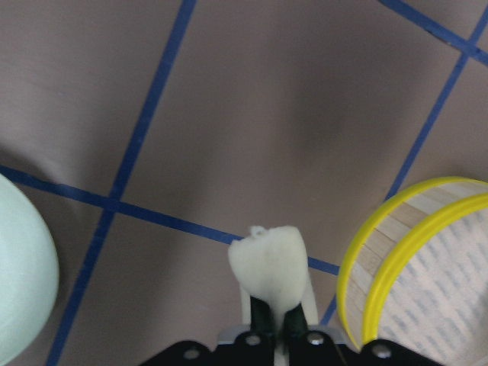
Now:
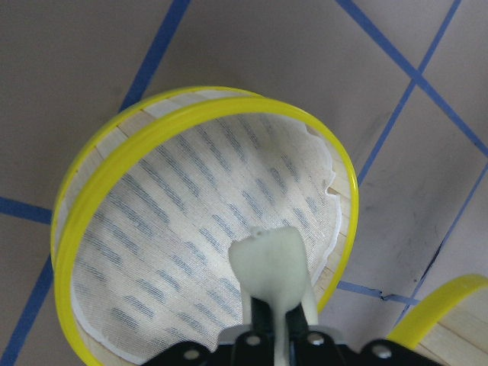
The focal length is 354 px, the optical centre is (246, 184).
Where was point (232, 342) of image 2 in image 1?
on the gripper
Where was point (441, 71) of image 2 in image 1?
out of view
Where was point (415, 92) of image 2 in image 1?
out of view
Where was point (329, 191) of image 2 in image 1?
out of view
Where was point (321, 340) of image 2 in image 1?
on the gripper
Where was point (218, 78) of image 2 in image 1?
[449, 172]
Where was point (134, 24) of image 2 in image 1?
[399, 148]
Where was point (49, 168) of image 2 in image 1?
[344, 241]
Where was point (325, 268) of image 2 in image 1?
out of view
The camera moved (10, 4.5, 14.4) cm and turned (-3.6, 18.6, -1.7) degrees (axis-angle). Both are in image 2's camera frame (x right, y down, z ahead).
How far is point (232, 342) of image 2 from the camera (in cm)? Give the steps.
Same point in image 1: it moves with the camera, so can't triangulate
Estimated depth ~ 11.5 cm
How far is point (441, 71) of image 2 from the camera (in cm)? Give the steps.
Same point in image 1: out of view, so can't triangulate
Estimated depth ~ 37.7 cm
